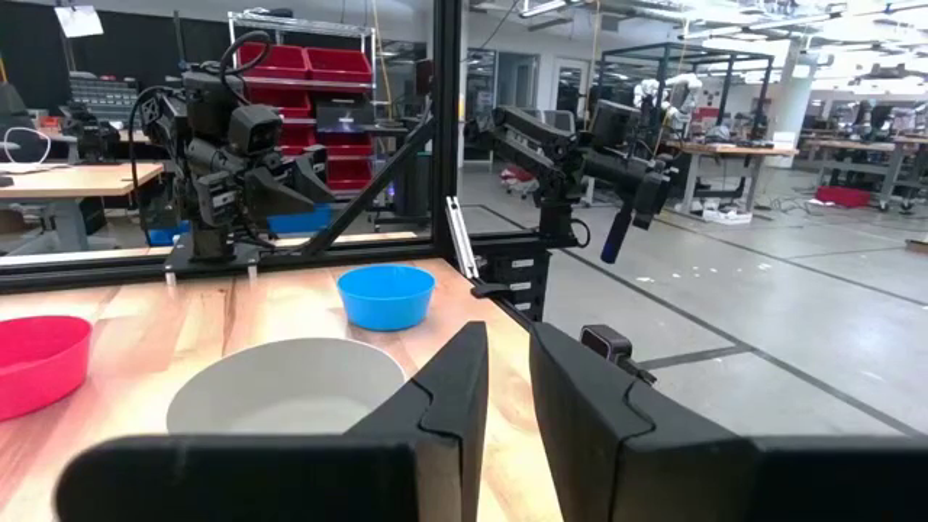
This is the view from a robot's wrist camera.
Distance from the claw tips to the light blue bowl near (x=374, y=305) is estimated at 45 cm.
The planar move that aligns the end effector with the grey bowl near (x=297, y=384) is 16 cm to the left and 18 cm down.
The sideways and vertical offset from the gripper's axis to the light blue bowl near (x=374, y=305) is 12 cm to the left and 17 cm down.
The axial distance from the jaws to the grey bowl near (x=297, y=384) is 24 cm.
